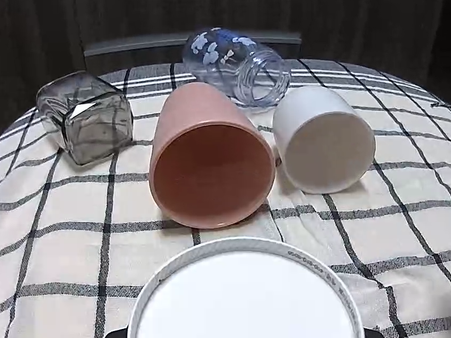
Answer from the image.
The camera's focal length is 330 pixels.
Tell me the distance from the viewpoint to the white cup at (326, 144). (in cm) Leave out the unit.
20.9

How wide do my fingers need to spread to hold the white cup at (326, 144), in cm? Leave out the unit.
8.0

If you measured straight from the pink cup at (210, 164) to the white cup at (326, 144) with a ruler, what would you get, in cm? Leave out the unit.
7.8

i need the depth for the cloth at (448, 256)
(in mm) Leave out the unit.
195

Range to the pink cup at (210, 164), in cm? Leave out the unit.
21.1

